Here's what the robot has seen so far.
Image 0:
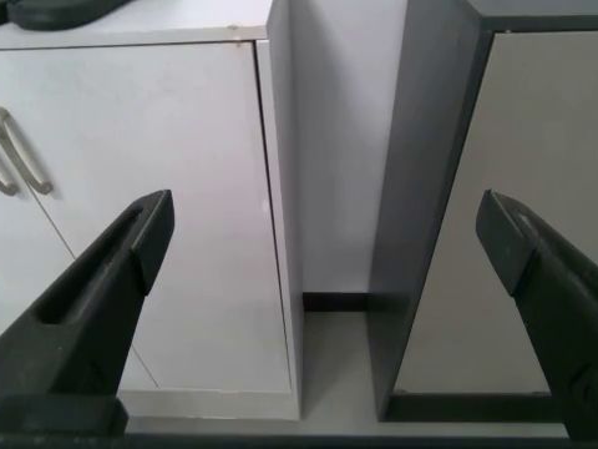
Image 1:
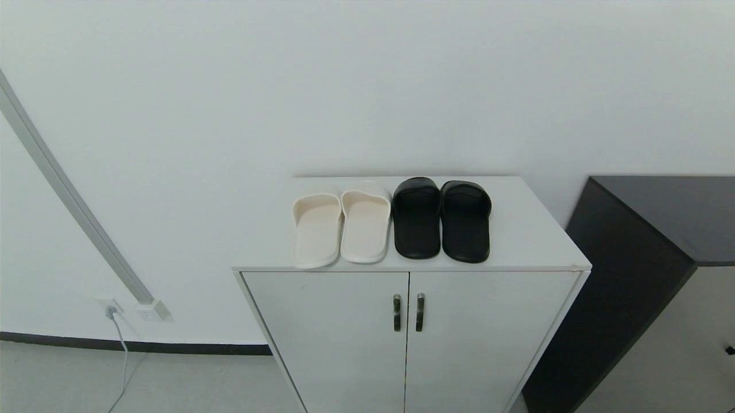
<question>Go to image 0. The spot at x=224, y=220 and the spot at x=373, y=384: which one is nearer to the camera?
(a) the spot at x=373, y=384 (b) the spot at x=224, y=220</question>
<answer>b</answer>
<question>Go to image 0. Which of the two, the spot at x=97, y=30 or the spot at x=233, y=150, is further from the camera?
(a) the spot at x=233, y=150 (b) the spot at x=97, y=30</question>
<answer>a</answer>
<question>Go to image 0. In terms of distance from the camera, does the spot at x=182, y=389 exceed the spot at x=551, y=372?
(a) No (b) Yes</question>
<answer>b</answer>
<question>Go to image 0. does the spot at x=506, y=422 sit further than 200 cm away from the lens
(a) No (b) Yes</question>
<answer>a</answer>
